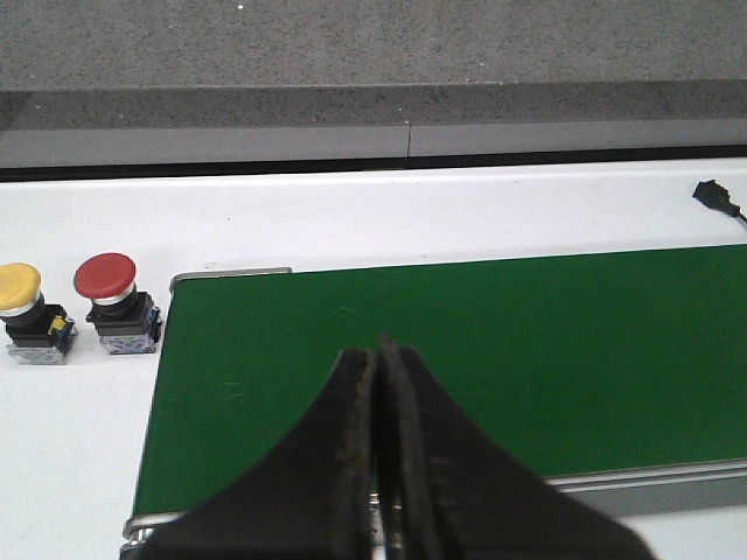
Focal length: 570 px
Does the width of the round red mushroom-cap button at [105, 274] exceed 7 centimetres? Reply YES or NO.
NO.
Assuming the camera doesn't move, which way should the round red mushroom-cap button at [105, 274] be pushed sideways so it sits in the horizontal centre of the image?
right
